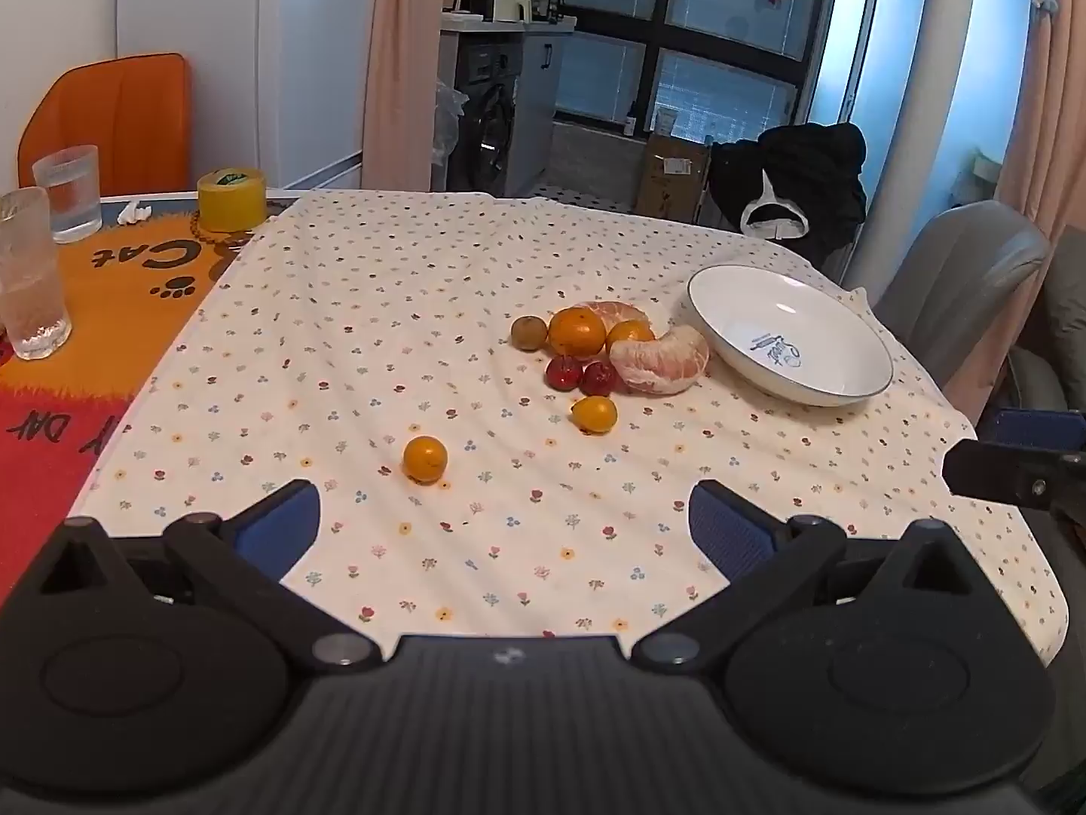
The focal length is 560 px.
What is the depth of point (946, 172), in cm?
106.6
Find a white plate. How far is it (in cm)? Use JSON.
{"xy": [790, 339], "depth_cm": 49.0}
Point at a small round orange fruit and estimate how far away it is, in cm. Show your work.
Location: (426, 454)
Edges: (425, 436), (425, 482)
Span in the image = 482 - 436 = 46 px
Real span ≈ 2.6 cm
Depth = focal length · real span / span in the image = 560 · 2.6 / 46 = 31.7 cm
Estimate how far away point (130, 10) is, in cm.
87.0
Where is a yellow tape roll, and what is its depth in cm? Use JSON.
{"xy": [230, 193], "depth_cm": 52.5}
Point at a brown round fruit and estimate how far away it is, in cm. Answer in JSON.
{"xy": [527, 335], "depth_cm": 42.1}
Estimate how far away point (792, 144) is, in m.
1.238
